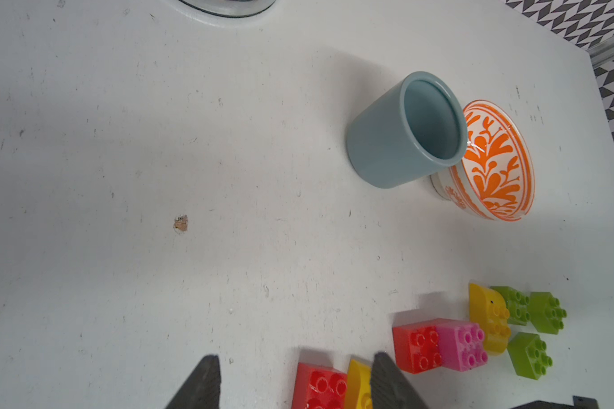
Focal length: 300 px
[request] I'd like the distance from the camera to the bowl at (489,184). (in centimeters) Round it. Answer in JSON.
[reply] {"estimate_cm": 34}
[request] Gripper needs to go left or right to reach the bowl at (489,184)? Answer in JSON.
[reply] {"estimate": "right"}
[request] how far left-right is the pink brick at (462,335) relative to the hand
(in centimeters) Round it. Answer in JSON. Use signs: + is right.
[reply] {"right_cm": 15}
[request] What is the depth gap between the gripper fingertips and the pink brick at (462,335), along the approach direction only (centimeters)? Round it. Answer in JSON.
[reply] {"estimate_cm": 11}
